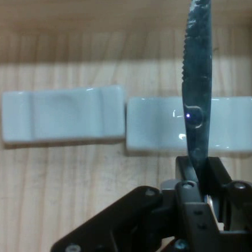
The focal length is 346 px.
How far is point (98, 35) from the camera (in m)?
0.33
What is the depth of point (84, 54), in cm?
32.6
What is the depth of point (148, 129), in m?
0.29
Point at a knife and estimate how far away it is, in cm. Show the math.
Position in the image: (198, 79)
Edge pixels: (182, 72), (211, 72)
Apparent span = 211 - 182 = 29 px
Real span ≈ 1.4 cm
Distance = focal length × real span / apparent span = 346 × 1.4 / 29 = 16.7 cm
